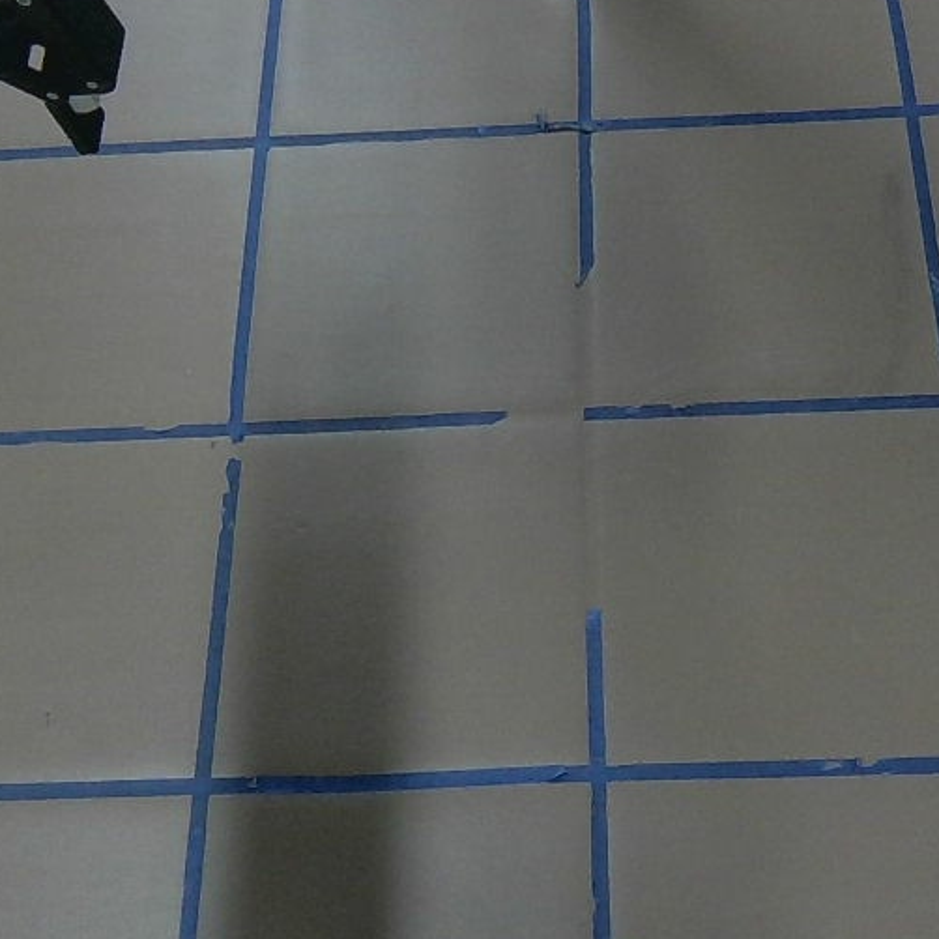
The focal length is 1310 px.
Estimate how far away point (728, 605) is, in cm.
82.7
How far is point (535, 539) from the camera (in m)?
0.851
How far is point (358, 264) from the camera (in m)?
0.945
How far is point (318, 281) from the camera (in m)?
0.940
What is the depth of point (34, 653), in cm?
83.3
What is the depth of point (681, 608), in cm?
82.8
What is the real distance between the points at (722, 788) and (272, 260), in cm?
48.6
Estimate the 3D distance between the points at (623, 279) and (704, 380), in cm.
9.5
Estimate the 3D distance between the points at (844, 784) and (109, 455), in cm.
53.1
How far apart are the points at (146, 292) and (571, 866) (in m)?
0.502
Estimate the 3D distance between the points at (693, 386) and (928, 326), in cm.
16.8
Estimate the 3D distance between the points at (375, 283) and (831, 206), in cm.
33.3
